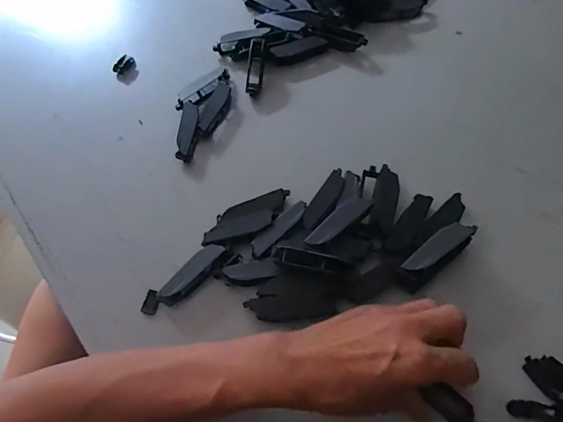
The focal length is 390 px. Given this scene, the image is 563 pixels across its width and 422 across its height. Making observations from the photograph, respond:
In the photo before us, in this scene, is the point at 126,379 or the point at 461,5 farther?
the point at 461,5

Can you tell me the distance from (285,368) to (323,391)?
27 millimetres

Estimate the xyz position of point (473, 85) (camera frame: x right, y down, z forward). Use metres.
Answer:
(0.213, -0.142, 0.454)

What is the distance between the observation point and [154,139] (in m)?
0.417

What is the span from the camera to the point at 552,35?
1.612ft

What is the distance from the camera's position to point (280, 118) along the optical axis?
0.429 meters

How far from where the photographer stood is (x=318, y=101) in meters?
0.437

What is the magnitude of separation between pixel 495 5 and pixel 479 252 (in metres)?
0.347

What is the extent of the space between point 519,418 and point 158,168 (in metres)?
0.370

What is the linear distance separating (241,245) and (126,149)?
17.2 centimetres

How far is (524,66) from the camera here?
1.540 feet

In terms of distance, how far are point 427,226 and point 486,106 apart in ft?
0.569

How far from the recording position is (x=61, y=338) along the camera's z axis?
0.352m

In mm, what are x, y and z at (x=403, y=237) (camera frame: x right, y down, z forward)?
(106, 23, 359)

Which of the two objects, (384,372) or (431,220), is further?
(431,220)

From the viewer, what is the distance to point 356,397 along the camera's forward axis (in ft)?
0.856

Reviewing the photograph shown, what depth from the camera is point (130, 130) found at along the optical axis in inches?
16.79

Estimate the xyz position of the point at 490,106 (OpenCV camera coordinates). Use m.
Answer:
(0.224, -0.114, 0.441)

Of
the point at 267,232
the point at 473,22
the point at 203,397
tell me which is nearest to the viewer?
the point at 203,397

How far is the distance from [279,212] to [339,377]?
6.08 inches

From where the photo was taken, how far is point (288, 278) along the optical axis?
0.339 m

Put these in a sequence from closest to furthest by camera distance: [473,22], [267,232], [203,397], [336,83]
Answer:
[203,397] → [267,232] → [336,83] → [473,22]

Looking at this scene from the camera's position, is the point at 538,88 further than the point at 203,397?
Yes
